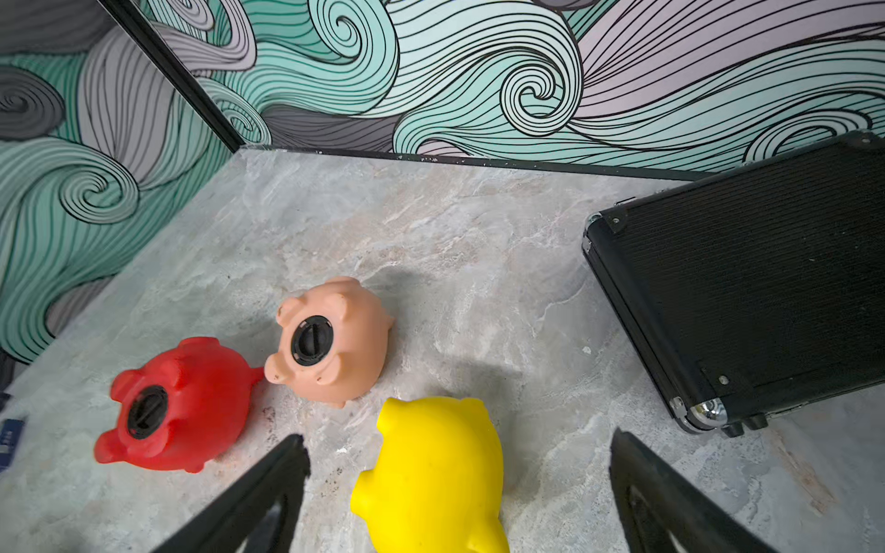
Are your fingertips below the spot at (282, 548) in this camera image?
No.

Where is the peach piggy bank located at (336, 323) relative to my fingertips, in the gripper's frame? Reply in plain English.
Using the gripper's own axes, the move from the fingertips to the peach piggy bank located at (336, 323) is 109 mm to the left, 82 mm down and 178 mm forward.

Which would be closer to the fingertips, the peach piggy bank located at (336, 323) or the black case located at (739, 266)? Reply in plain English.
Measured against the peach piggy bank located at (336, 323) and the black case, the gripper tips sit closer to the peach piggy bank.

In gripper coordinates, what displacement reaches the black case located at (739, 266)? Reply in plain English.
In the end effector's own frame, reaching the black case located at (739, 266) takes a move of 264 mm to the right, 35 mm down and 199 mm forward.

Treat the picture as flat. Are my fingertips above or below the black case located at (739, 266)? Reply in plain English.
The fingertips appear below the black case located at (739, 266) in the picture.

